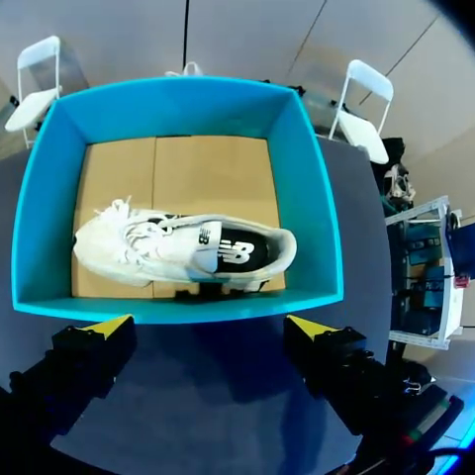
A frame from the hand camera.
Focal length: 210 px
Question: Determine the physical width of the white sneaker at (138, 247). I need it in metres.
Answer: About 0.072m

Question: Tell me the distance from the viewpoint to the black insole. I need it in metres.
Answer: About 0.277m

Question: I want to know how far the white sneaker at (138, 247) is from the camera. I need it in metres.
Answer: About 0.224m

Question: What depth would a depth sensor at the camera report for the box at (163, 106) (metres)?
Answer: About 0.267m

